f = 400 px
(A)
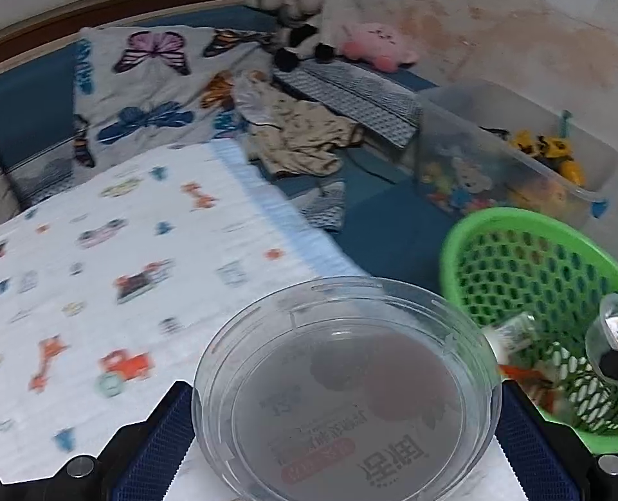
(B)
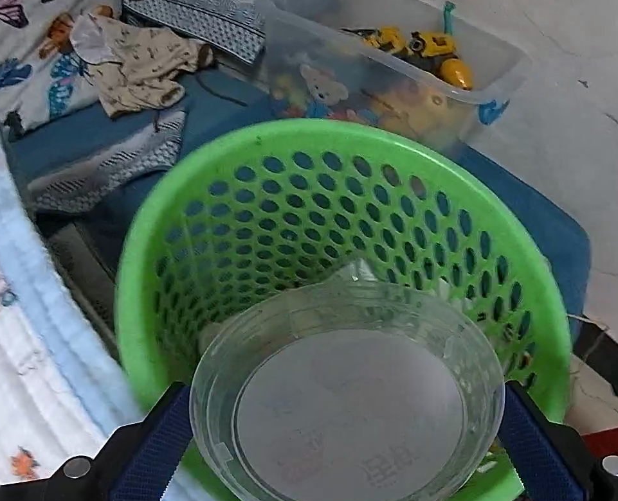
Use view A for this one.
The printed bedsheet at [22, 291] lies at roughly 29.8cm from the camera.
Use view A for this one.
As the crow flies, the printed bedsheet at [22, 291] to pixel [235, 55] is 96.0cm.
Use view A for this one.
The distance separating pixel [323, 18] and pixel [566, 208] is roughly 87.6cm.
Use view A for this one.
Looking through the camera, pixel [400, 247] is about 78.7cm away.
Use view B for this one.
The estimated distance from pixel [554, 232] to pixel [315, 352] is 74.5cm.
